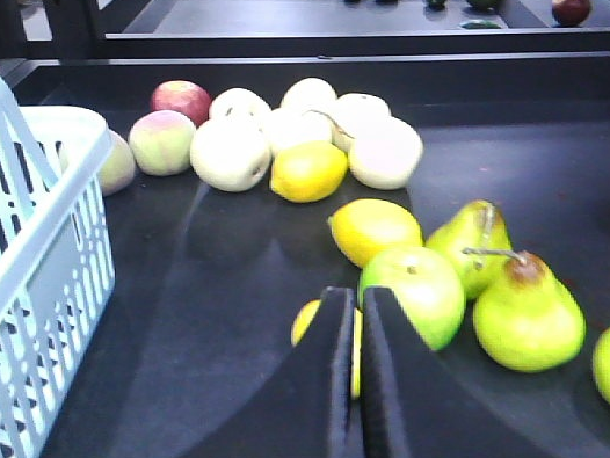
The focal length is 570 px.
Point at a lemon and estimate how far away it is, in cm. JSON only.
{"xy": [369, 225], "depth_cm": 50.2}
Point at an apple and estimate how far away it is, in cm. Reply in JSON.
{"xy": [422, 280], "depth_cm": 41.7}
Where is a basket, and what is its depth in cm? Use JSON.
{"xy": [28, 225], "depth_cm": 31.8}
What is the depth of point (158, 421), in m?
0.391
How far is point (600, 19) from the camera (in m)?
1.300
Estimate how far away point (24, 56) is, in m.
0.884
